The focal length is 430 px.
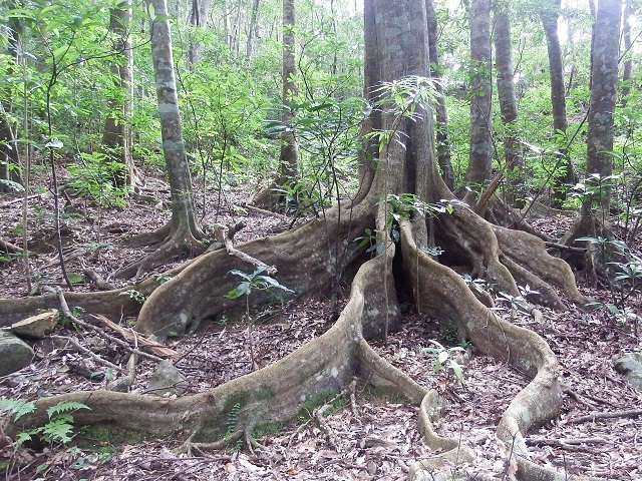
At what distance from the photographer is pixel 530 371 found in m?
4.07

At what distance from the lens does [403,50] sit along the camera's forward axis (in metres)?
6.14

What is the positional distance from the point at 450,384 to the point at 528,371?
0.78 meters

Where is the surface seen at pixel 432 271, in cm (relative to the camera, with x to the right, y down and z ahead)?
(137, 38, 534)

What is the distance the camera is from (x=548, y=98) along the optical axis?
15.8 m

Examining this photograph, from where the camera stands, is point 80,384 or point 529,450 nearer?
point 529,450

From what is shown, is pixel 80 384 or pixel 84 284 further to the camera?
pixel 84 284

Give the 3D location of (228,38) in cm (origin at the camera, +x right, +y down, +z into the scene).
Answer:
(-734, -1598, 3438)

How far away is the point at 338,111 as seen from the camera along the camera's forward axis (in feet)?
14.4

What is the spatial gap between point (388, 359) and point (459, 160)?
7.91 meters

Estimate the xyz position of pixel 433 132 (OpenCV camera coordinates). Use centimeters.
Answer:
(167, -159, 642)

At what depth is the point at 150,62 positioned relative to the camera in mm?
17906

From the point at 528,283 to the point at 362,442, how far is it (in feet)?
12.3

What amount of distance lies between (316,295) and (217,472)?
3.25m

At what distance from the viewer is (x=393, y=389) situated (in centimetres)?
397

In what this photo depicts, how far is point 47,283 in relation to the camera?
6.04m

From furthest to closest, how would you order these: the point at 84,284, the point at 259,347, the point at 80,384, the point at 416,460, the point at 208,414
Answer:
the point at 84,284 → the point at 259,347 → the point at 80,384 → the point at 208,414 → the point at 416,460

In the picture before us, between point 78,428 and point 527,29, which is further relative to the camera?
point 527,29

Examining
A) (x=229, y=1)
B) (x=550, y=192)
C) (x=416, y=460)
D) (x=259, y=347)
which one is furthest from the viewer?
(x=229, y=1)

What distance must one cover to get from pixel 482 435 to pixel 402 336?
88.0 inches

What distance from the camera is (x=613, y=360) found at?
14.3 ft

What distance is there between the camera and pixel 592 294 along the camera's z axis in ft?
19.8

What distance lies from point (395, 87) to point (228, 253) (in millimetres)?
3258
